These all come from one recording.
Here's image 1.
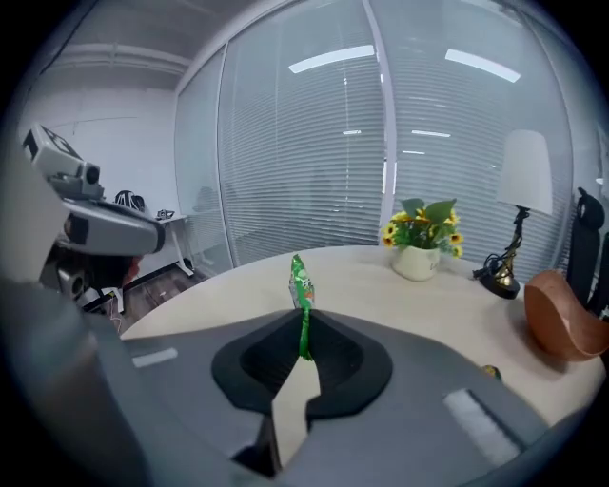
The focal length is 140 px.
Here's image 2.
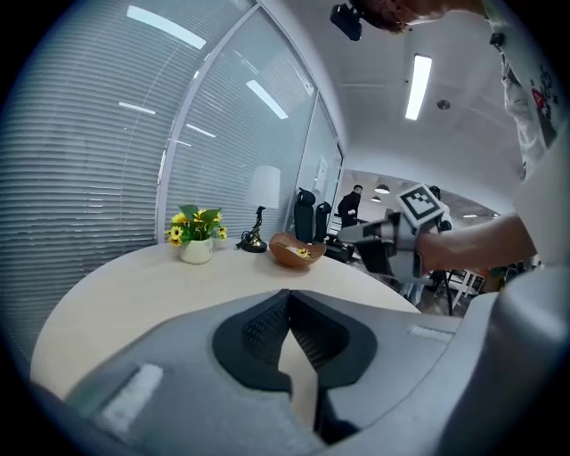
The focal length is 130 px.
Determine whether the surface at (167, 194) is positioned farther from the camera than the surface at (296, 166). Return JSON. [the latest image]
{"value": false}
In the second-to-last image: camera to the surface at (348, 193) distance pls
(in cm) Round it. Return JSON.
{"value_cm": 59}
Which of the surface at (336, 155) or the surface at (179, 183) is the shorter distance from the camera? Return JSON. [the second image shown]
{"value": "surface at (179, 183)"}
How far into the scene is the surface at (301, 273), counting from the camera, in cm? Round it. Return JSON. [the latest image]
{"value_cm": 49}
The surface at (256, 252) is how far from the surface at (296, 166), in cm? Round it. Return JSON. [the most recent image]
{"value_cm": 99}
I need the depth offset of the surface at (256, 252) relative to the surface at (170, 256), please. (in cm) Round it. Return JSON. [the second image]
{"value_cm": 22}
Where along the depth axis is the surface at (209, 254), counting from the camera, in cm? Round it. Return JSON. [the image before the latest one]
{"value_cm": 132}
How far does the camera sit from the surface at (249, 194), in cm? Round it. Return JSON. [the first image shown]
{"value_cm": 85}
